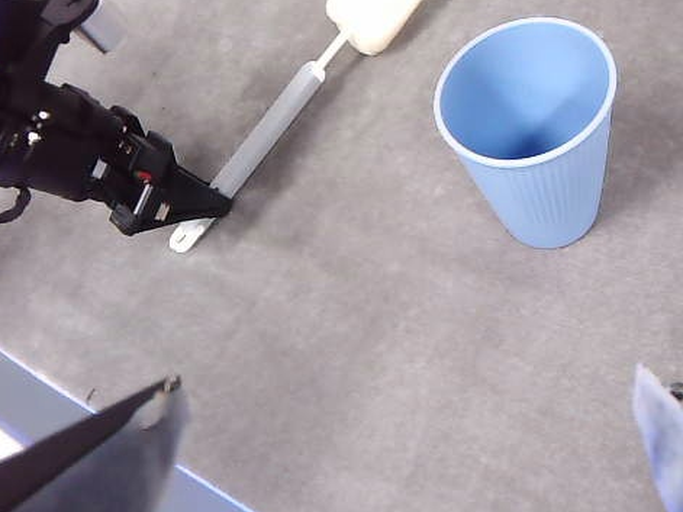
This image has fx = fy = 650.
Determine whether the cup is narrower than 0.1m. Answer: yes
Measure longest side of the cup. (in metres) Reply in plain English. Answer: The span of the cup along its longest direction is 0.11m.
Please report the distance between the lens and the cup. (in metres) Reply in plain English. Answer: Looking through the camera, the cup is about 0.34m away.
